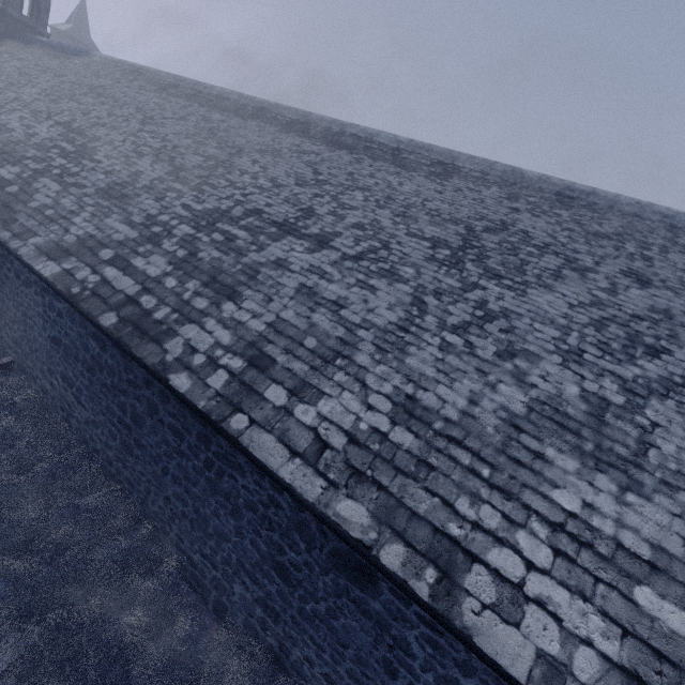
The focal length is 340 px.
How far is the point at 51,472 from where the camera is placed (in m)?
5.64

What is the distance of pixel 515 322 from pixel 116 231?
8.18 m

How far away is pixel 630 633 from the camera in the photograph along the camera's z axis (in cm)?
321

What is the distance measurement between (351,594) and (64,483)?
5003 millimetres

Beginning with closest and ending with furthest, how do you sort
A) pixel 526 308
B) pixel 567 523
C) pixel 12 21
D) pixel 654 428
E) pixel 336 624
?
1. pixel 567 523
2. pixel 336 624
3. pixel 654 428
4. pixel 526 308
5. pixel 12 21

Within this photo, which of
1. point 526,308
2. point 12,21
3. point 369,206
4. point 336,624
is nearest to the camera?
point 336,624

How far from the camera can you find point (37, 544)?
15.4ft

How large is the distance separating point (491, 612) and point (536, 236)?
21.8ft

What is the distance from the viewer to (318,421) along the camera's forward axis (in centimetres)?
460

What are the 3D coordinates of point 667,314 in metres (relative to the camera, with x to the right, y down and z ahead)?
(5.30, -0.46, 5.59)

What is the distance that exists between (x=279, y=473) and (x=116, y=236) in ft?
21.1

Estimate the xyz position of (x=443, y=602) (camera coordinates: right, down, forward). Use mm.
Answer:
(997, 2558, 3375)

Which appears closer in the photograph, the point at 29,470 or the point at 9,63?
the point at 29,470

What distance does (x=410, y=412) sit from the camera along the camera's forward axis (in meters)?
4.63

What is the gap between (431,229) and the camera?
7.29 m

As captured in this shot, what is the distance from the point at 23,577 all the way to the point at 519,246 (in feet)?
30.6

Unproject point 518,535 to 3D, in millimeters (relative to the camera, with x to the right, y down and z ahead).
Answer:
(1913, 2099, 3721)

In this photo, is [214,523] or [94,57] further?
[94,57]

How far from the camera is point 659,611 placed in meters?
3.30

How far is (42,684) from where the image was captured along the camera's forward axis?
3.62 m

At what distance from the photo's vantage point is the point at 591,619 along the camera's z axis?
129 inches

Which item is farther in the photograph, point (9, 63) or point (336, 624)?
point (9, 63)

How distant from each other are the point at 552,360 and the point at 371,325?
2.73m
